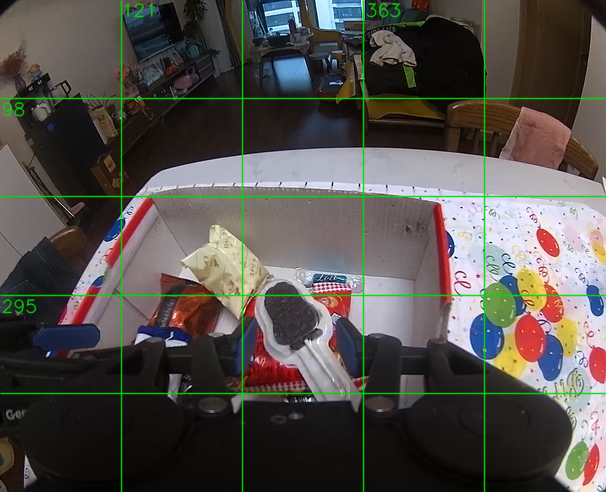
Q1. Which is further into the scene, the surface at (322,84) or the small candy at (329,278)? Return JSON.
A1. {"value": "surface at (322,84)"}

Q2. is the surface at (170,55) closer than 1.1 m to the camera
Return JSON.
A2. {"value": false}

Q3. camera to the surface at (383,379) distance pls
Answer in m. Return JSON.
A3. {"value_m": 0.07}

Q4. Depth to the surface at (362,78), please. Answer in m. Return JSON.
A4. {"value_m": 1.44}

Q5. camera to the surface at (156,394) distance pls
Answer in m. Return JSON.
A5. {"value_m": 0.05}

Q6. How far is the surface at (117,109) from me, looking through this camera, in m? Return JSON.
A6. {"value_m": 2.14}

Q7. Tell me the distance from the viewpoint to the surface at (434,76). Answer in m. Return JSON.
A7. {"value_m": 1.27}

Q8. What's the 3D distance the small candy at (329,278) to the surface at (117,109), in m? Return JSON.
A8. {"value_m": 3.04}

